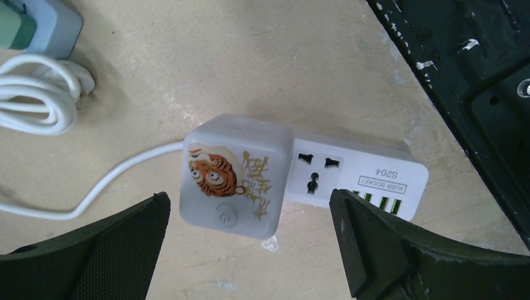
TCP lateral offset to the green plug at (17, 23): Left 0.16 metres.
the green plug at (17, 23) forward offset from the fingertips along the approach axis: 0.10 metres.
